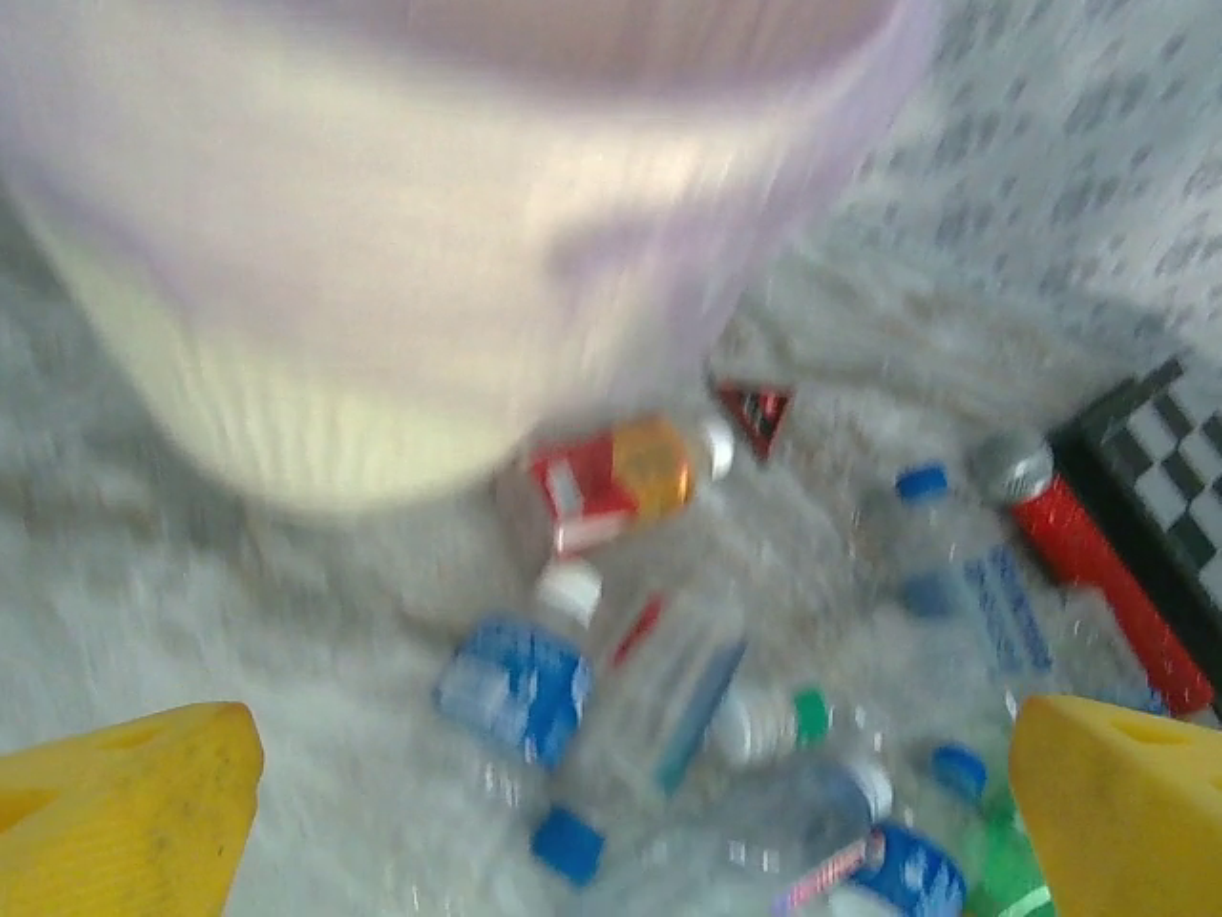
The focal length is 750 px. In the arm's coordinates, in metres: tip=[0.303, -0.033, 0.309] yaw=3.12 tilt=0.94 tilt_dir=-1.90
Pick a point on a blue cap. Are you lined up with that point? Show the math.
Blue cap: at (566, 841)
Where the gripper would land if lowered straight down: (387, 788)
Error right in the picture ≈ 0.075 m
Error up in the picture ≈ -0.021 m
Picture right, in the arm's axes = (cos(yaw), sin(yaw)) = (cos(3.12), sin(3.12)) = (-1.000, 0.022)
Picture up, in the arm's axes = (-sin(yaw), cos(yaw)) = (-0.022, -1.000)
Move = error right × picture right + error up × picture up = 0.075 × (-1.000, 0.022) + (-0.021) × (-0.022, -1.000) = (-0.075, 0.023) m
New position = tip + move = (0.303, -0.033) + (-0.075, 0.023) = (0.228, -0.010) m
Length of the move = √((-0.075)² + 0.023²) = 0.078 m
Lined up (within 0.02 m)? 0.078 ≥ 0.02, so no
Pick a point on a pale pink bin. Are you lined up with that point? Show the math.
Pale pink bin: at (367, 237)
Where the gripper would land if lowered straight down: (387, 788)
Error right in the picture ≈ -0.042 m
Error up in the picture ≈ 0.092 m
Picture right, in the arm's axes = (cos(yaw), sin(yaw)) = (cos(3.12), sin(3.12)) = (-1.000, 0.022)
Picture up, in the arm's axes = (-sin(yaw), cos(yaw)) = (-0.022, -1.000)
Move = error right × picture right + error up × picture up = -0.042 × (-1.000, 0.022) + 0.092 × (-0.022, -1.000) = (0.040, -0.093) m
New position = tip + move = (0.303, -0.033) + (0.040, -0.093) = (0.343, -0.126) m
Length of the move = √(0.040² + (-0.093)²) = 0.101 m
Lined up (within 0.02 m)? 0.101 ≥ 0.02, so no
